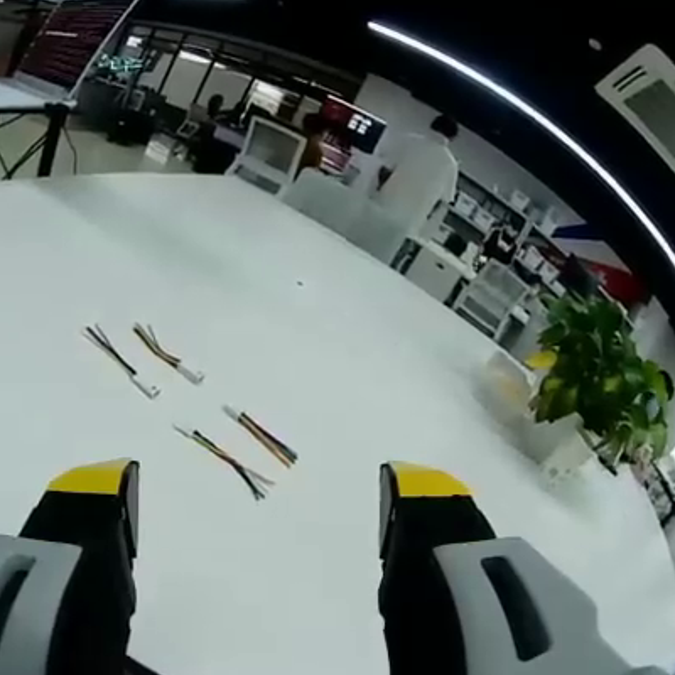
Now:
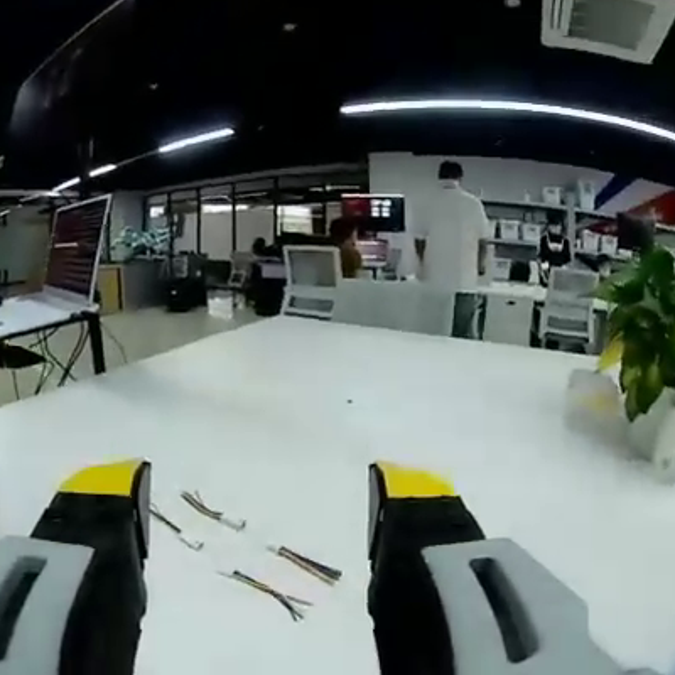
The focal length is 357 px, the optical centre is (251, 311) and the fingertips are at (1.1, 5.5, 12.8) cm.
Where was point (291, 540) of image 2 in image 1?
[250, 409]
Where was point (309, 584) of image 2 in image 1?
[269, 462]
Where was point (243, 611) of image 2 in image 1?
[205, 481]
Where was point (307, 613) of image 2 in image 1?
[269, 493]
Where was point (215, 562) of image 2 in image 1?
[172, 415]
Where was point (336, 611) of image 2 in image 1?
[295, 494]
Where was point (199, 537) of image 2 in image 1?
[156, 383]
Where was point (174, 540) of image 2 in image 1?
[128, 383]
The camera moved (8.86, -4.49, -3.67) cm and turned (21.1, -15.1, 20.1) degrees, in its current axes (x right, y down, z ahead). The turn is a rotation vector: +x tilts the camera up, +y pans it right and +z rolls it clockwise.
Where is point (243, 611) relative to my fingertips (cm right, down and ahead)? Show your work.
Match in image 1: (205, 481)
Lens distortion: large, but it has little effect on this depth
Without the rotation = (205, 481) rotated by (-21.1, 15.1, -20.1) degrees = (411, 683)
Parallax in x = 411 - 243 = 168 px
Pixels from centre = 411 - 251 = 160 px
Depth = (focal length * move right - pixels from centre * move ahead) / parallax = (357 * 8.86 - 160 * (-3.67)) / 168 = (3163.02 - (-587.2)) / 168 = 3750.22 / 168 = 22.3 cm
Right of the camera: about -0.7 cm
Down from the camera: about 25.6 cm
From the fingertips = (right, down, depth) - fingertips = (-0.7, 25.6, 22.3) - (1.1, 5.5, 12.8) = (-1.8, 20.1, 9.5) cm
Between the fingers? no
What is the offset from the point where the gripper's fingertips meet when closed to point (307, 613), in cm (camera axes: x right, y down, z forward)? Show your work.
Match in image 1: (269, 493)
Lens distortion: large, but it has little effect on this depth
Without the rotation = (269, 493) rotated by (-21.1, 15.1, -20.1) degrees = (511, 689)
Parallax in x = 511 - 307 = 204 px
Pixels from centre = 511 - 251 = 260 px
Depth = (focal length * move right - pixels from centre * move ahead) / parallax = (357 * 8.86 - 260 * (-3.67)) / 204 = (3163.02 - (-954.2)) / 204 = 4117.22 / 204 = 20.2 cm
Right of the camera: about 4.4 cm
Down from the camera: about 23.7 cm
From the fingertips = (right, down, depth) - fingertips = (4.4, 23.7, 20.2) - (1.1, 5.5, 12.8) = (3.3, 18.2, 7.4) cm
Between the fingers? no
